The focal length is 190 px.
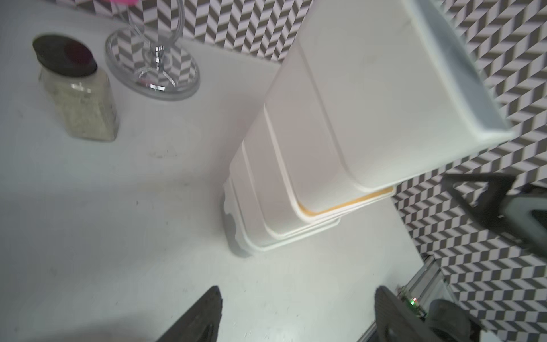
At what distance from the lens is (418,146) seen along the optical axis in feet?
0.30

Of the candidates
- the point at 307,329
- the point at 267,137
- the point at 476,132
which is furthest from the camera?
the point at 307,329

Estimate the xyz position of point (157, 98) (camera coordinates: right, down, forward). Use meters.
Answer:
(-0.241, -0.144, 0.358)

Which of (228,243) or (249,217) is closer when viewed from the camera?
(249,217)

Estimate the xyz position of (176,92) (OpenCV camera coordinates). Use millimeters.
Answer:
(-213, -160, 371)

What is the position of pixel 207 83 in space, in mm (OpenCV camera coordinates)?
(-184, -213, 448)

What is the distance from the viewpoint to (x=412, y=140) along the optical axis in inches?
3.63

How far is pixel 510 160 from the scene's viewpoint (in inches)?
18.11

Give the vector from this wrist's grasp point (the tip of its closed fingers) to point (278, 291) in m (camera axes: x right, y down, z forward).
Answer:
(-0.014, 0.132, 0.241)

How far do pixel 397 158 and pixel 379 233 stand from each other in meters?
0.52

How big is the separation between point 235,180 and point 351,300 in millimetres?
346

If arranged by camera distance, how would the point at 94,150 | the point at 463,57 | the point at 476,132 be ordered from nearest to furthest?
the point at 476,132 < the point at 463,57 < the point at 94,150

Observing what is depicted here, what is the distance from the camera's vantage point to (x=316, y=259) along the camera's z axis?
15.83 inches

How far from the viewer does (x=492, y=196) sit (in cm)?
23.2

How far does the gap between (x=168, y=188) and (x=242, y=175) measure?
0.15 m

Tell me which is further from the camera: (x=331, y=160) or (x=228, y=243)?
(x=228, y=243)

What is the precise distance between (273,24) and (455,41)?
551 millimetres

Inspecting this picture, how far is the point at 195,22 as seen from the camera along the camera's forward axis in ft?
1.48

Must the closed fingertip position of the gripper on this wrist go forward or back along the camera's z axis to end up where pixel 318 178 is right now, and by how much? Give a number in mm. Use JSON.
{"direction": "forward", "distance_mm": 48}

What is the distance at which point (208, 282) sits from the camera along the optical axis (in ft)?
0.94

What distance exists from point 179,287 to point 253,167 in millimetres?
197

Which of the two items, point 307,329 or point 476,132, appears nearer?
point 476,132

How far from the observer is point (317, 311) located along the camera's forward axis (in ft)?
1.17

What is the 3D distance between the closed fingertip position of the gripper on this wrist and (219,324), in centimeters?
3.6

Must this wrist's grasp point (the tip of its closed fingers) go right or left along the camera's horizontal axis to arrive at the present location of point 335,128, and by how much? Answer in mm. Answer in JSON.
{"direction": "right", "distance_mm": 32}

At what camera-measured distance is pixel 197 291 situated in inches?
10.91

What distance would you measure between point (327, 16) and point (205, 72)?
0.43 metres
